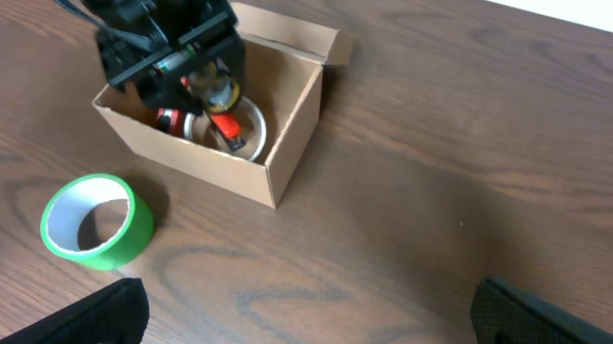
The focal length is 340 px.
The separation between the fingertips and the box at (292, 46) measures 0.342 m.
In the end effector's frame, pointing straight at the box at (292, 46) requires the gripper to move up.
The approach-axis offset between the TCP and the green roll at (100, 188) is 0.257 m.
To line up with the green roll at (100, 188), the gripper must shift left.
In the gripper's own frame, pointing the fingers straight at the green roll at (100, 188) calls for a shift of 0.225 m to the left and 0.092 m down.
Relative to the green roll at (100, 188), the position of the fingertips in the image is lower.
